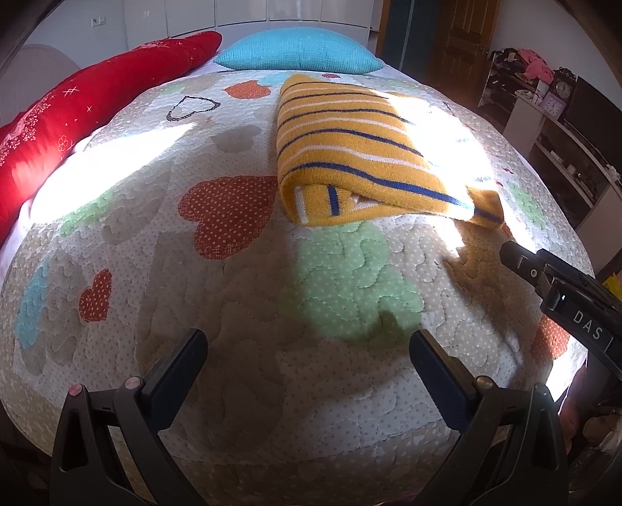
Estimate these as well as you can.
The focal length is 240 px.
**Say whether the quilted bedspread near x=271, y=318 sits closer to the lens than the spot at pixel x=247, y=134 does. True or false?**
True.

**Check whether the distance from the camera to the folded knitted sweater near x=350, y=155 is below 10in. True or false?**
True.

**Assess if the spot at pixel x=473, y=313 is at a larger distance from the camera than the spot at pixel x=454, y=125. True or false?**
False.

**Give me the depth of the spot at pixel x=310, y=224. Report lengths in inches. Reply in plain English.**
Roughly 6.5in from the viewpoint.

**Does the spot at pixel x=396, y=373 sit beyond the 10in mark from the camera? True or false?**
False.

**From this vantage point, how far off is the spot at pixel x=344, y=171? Report lengths in inches. Reply in plain English.**
5.2in.

**What is the depth value of the spot at pixel x=327, y=448? Report lengths in inches. Reply in plain English.**
Approximately 3.6in.

